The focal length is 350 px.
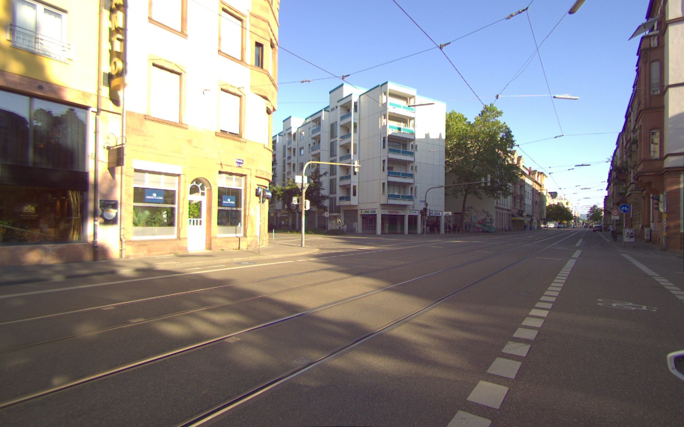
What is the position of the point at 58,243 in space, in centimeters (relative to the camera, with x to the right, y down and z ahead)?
(-893, 82, 1097)

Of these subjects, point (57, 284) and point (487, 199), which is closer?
point (57, 284)

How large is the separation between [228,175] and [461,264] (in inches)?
452

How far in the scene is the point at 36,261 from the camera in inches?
411

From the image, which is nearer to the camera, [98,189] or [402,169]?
[98,189]

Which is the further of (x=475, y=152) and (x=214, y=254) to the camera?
(x=475, y=152)

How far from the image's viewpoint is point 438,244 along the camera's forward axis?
2110cm

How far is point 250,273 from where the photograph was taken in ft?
30.4

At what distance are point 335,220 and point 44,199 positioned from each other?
112 feet

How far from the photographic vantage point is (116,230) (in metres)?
12.3

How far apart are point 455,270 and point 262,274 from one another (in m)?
5.67

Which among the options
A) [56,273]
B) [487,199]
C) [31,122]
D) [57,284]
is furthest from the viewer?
[487,199]

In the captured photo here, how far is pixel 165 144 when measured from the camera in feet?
45.1

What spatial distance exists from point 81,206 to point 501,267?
13.8 m

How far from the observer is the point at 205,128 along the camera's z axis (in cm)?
1518

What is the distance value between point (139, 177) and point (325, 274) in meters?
8.60

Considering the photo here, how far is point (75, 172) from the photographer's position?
11.2 meters

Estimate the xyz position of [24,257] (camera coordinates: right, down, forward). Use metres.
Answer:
(-9.41, 1.17, 10.31)

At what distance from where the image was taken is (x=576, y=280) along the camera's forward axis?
28.3 ft

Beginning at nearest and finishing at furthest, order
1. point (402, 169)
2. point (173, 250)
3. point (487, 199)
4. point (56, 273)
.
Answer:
point (56, 273) → point (173, 250) → point (402, 169) → point (487, 199)

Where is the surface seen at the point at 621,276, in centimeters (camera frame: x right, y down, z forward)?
(741, 155, 940)

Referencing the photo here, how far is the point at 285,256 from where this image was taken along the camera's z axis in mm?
13818

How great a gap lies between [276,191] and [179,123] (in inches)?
1504
